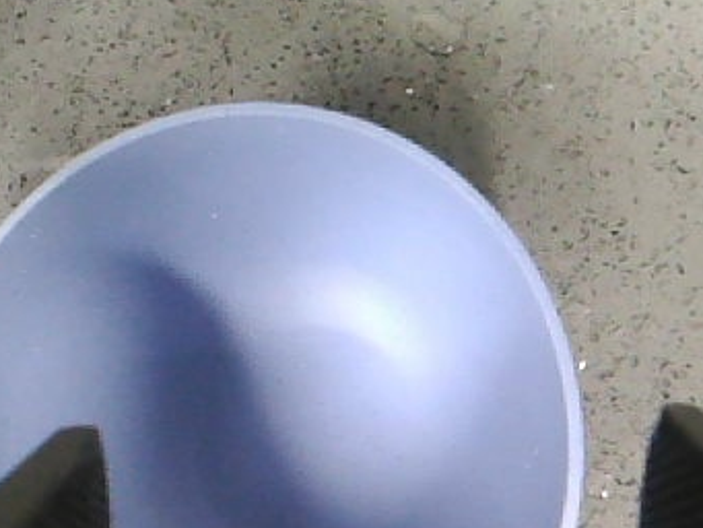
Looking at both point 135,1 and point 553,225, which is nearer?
point 553,225

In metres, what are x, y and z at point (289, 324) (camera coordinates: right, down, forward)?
(-0.017, 0.017, 0.286)

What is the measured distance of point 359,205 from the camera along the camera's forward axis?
0.836 ft

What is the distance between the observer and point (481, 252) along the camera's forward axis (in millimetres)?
229

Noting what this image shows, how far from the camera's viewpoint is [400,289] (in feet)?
0.903

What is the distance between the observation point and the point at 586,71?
0.297 m

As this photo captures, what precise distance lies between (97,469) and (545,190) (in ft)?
0.672

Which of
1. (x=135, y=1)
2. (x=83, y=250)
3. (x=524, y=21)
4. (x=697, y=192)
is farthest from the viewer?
(x=135, y=1)

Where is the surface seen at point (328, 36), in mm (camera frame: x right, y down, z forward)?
(-7, -72, 316)

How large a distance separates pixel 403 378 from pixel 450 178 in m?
0.076

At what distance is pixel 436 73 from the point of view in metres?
0.306

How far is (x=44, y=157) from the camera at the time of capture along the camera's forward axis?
326 millimetres

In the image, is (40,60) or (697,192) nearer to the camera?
(697,192)

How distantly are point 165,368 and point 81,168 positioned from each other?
70 mm

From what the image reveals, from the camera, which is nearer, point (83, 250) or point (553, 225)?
point (83, 250)

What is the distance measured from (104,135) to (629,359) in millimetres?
176

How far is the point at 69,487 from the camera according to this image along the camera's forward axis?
101mm

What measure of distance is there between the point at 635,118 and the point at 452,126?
54 millimetres

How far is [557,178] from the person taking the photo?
0.291 metres

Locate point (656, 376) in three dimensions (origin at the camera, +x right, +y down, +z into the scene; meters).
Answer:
(0.083, 0.030, 0.274)

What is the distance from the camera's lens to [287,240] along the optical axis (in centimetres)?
27.7

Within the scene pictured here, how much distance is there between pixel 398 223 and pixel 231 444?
81 millimetres

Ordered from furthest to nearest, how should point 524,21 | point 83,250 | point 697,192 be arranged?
point 524,21
point 697,192
point 83,250
